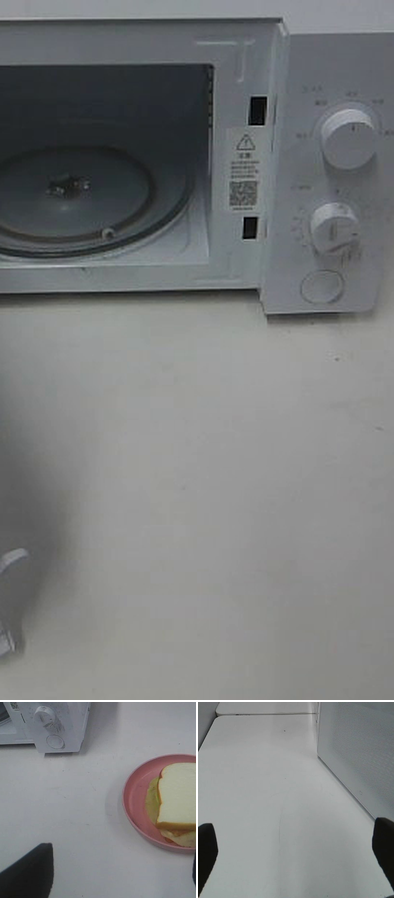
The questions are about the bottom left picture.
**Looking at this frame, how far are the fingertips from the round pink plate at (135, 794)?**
33.4 centimetres

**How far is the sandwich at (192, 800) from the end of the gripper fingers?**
28.1 centimetres

